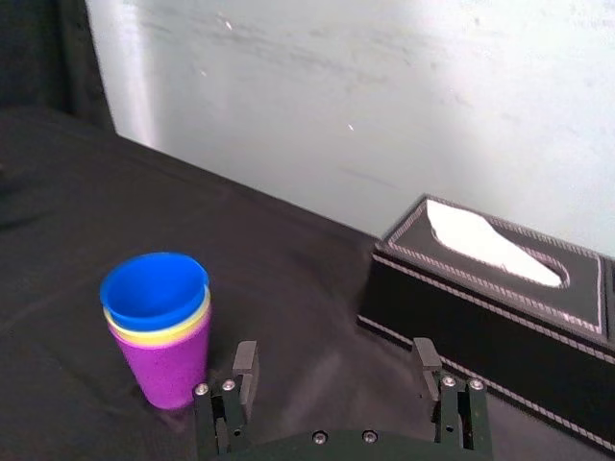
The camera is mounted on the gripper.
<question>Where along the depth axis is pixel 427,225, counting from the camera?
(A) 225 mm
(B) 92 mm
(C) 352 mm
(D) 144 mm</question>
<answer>C</answer>
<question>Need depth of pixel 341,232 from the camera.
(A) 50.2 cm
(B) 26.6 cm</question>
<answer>A</answer>
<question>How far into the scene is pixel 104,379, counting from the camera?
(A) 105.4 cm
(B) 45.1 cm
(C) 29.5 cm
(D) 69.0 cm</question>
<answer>C</answer>
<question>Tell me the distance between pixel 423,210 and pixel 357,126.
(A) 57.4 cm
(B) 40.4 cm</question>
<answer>B</answer>
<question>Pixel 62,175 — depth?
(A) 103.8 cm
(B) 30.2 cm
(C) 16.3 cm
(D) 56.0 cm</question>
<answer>D</answer>
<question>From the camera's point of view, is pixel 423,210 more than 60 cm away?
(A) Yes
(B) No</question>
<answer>B</answer>
